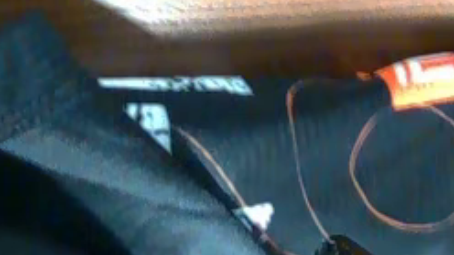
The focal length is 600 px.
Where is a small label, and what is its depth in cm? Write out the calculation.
Position in the image: (429, 81)
Edges: (420, 58), (428, 103)
Apparent size = sqrt((428 - 420)^2 + (103 - 58)^2) = 46 px
Actual size ≈ 1.2 cm
Distance from the camera = focal length * actual size / apparent size = 600 * 1.2 / 46 = 15.7 cm
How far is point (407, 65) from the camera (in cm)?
15.0
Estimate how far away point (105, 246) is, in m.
0.132
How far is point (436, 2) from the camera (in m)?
0.151
